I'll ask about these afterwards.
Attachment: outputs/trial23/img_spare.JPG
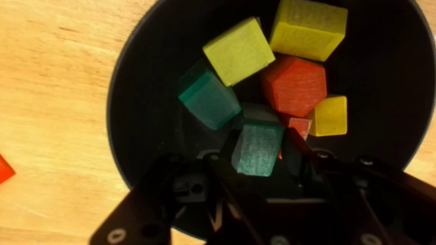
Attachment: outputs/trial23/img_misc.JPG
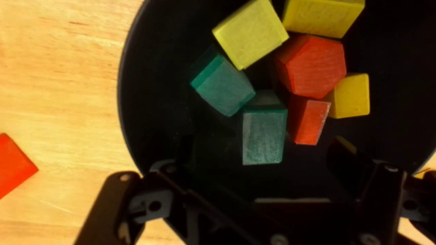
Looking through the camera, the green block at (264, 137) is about 15.6 cm away.
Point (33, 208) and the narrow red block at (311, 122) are 25.4 cm apart.
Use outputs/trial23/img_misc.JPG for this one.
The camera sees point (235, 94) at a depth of 14.8 cm.
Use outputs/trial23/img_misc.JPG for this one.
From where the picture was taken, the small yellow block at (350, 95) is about 15.9 cm away.
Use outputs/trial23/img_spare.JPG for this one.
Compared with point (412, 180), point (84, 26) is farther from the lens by 5.7 cm.
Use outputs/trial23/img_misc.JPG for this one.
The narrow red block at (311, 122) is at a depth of 16.0 cm.
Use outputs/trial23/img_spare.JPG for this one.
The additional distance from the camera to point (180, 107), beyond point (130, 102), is 4.8 cm.
